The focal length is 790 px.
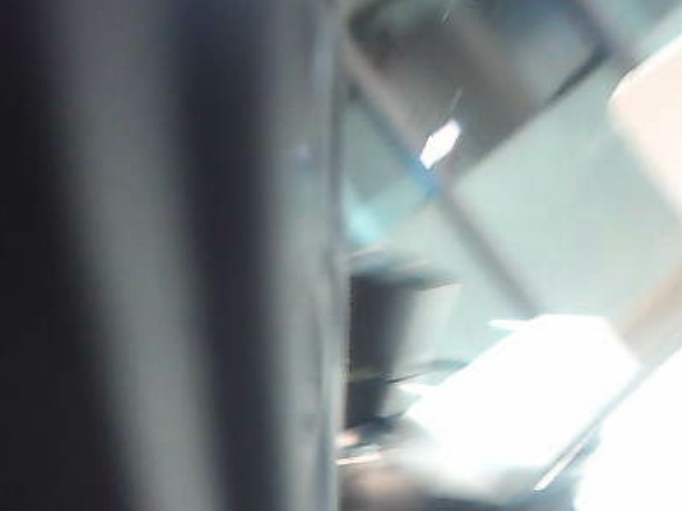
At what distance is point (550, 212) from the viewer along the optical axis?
10.987ft

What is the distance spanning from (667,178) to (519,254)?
7.867 feet

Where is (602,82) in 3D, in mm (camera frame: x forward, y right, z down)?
(3443, 1126, -741)

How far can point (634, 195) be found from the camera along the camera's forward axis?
3402 mm

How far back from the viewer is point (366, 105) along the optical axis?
10.748 feet

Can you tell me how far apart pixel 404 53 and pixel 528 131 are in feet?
2.01

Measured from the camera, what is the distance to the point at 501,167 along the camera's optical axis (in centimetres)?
334.3

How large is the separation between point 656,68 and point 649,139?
10.6cm

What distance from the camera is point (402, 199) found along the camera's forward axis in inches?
128.44

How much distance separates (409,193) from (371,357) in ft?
9.71

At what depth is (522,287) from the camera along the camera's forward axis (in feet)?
10.82

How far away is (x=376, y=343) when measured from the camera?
33.7 centimetres

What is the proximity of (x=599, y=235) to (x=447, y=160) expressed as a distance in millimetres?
727

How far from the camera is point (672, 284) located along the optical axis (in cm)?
336.0

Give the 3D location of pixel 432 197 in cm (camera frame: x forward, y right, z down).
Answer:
(328.7, 37.8, -24.0)

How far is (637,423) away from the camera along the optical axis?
3.133ft

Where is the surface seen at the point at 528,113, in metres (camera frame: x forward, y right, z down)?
(3.385, 0.792, -0.598)

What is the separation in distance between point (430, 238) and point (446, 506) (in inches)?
118.32
